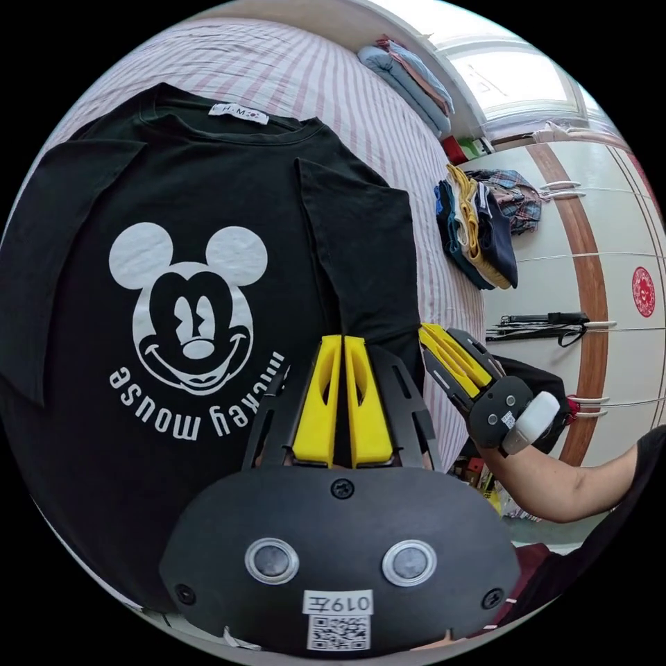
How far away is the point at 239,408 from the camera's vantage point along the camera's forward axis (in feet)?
0.376

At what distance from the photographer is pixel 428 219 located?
33.0cm

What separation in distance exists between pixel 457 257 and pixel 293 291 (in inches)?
15.62

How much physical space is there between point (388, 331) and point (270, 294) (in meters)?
0.130

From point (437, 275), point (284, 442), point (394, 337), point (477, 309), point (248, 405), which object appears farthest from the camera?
point (477, 309)

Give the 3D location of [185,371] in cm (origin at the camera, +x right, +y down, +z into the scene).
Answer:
(-8.9, 2.1, 9.4)

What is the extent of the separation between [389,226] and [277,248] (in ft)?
0.509

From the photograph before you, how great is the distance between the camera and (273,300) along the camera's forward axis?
13.3 cm

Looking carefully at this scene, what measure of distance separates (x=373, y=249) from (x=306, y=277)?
0.095 metres

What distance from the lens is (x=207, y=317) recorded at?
0.104 metres

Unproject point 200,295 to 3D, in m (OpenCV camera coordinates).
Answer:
(-0.083, -0.025, 0.102)

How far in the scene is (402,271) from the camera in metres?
0.228

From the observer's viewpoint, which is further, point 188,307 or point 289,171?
point 289,171

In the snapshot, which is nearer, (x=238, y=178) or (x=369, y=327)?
(x=238, y=178)

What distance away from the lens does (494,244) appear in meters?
0.293

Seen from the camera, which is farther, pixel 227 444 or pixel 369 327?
pixel 369 327

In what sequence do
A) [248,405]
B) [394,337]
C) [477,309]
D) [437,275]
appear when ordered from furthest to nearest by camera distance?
1. [477,309]
2. [437,275]
3. [394,337]
4. [248,405]

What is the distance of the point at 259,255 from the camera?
0.126m

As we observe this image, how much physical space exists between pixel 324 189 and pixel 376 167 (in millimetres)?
153

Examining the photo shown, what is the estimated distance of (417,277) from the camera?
0.898 ft

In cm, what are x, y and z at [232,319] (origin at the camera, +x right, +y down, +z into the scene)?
(-6.6, -1.1, 11.5)

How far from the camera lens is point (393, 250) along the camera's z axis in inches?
8.61

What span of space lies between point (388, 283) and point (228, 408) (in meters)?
0.197
